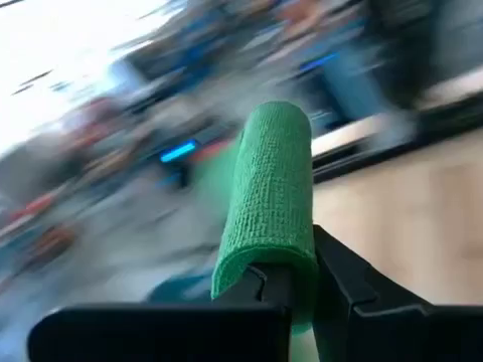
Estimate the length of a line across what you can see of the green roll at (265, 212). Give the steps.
True size ≈ 2.6 cm
Edge pixels: (230, 206), (311, 220)
Apparent size = sqrt((311 - 230)^2 + (220 - 206)^2) = 82 px
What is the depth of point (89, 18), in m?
2.704
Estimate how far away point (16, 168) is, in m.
2.935
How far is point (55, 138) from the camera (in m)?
2.918
